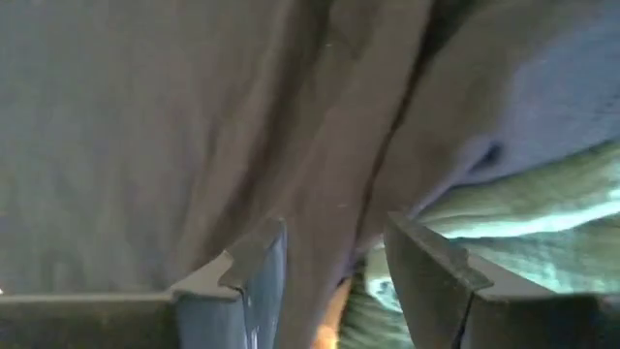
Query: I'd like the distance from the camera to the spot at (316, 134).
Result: That's 16.6 centimeters.
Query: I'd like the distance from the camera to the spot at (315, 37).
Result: That's 17.0 centimeters.
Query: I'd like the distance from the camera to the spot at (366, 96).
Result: That's 13.9 centimeters.
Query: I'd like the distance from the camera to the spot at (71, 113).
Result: That's 22.6 centimeters.
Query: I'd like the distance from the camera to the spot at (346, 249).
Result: That's 13.5 centimeters.
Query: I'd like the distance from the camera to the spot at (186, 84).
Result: That's 20.1 centimeters.
